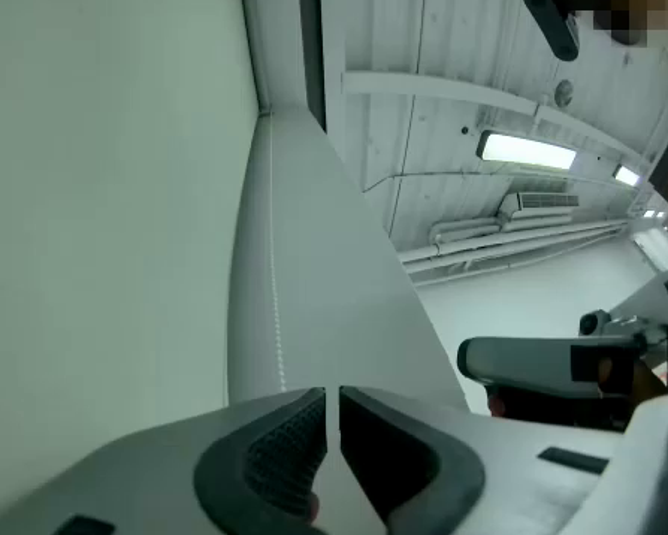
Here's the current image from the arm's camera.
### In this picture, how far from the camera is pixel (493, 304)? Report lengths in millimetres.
Pixel (493, 304) sits about 2080 millimetres away.

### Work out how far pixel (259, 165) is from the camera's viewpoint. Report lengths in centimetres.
Its depth is about 50.5 centimetres.

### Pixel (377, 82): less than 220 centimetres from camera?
Yes

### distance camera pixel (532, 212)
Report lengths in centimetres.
About 198.8 centimetres.

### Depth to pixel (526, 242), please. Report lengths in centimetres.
Close to 212.8 centimetres.

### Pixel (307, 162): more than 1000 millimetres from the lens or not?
No

